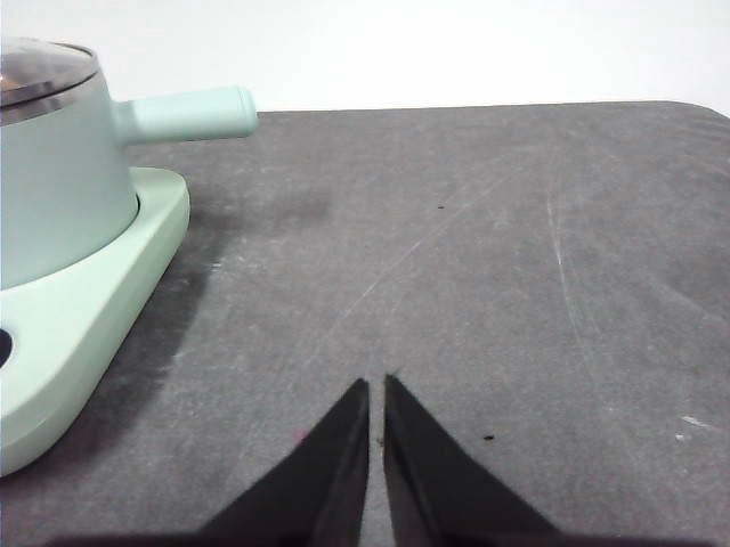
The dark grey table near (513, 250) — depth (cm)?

39.3 cm

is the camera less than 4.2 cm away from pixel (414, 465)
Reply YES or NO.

NO

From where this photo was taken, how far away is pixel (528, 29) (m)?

0.642 m

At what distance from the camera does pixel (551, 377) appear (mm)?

283 mm

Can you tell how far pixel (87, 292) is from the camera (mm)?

261 mm

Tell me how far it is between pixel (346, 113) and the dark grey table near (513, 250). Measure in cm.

37.9 cm

